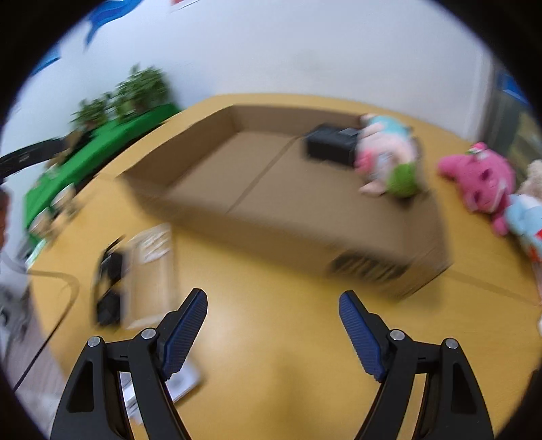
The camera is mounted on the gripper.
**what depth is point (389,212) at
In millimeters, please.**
Its depth is about 306mm.

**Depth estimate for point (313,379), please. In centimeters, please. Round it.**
Around 18cm.

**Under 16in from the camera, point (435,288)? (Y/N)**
Y.

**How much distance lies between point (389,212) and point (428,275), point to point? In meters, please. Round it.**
Approximately 0.18m.

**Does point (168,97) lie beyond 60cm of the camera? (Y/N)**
Y.

